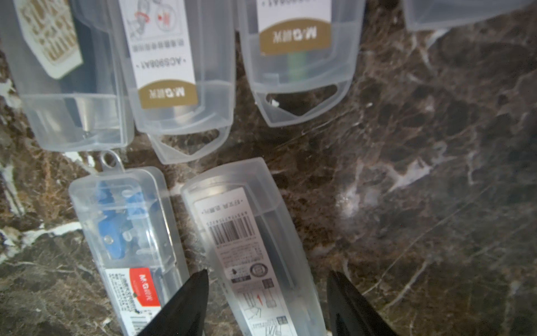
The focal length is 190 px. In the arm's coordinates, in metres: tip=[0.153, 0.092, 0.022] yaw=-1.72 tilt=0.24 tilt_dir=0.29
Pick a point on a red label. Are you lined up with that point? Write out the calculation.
Red label: pixel (142, 284)
Where the gripper would land: (267, 280)
Error right in the image: about -0.067 m
Error up in the image: about -0.007 m
Image right, in the arm's axes = (cos(yaw), sin(yaw)) = (cos(-1.72), sin(-1.72)) = (-0.149, -0.989)
Image up, in the arm's axes = (-sin(yaw), cos(yaw)) = (0.989, -0.149)
Move = error right * image right + error up * image up = -0.067 * (-0.149, -0.989) + (-0.007) * (0.989, -0.149) = (0.003, 0.067) m
Goal = tip + move = (0.153, 0.092) + (0.003, 0.067) = (0.156, 0.159) m
Distance to move = sqrt(0.003^2 + 0.067^2) = 0.067 m
Lined up (within 0.02 m)? 0.067 >= 0.02, so no
